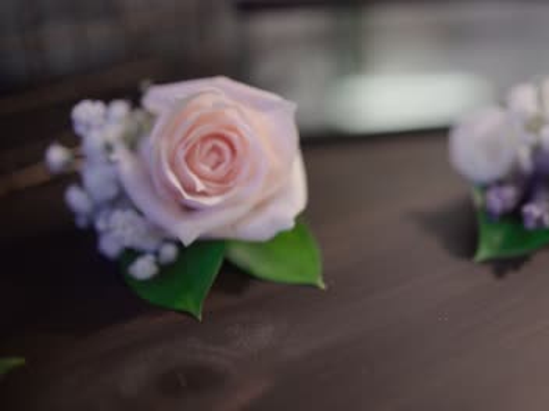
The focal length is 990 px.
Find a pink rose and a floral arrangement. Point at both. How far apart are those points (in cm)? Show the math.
Pink rose: at (217, 162), depth: about 31.1 cm
Floral arrangement: at (192, 187), depth: about 30.7 cm
Offset across the image: about 1.1 cm
Depth offset = 31.1 - 30.7 = 0.4 cm
Distance = sqrt(offset across the image^2 + depth offset^2) = sqrt(1.1^2 + 0.4^2) = 1.2 cm
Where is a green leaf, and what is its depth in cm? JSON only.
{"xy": [181, 277], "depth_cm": 31.4}
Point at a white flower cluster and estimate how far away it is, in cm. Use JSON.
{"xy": [548, 151], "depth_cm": 33.4}
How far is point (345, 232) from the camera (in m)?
0.355
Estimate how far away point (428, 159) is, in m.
0.414
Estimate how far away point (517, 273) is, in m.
0.329
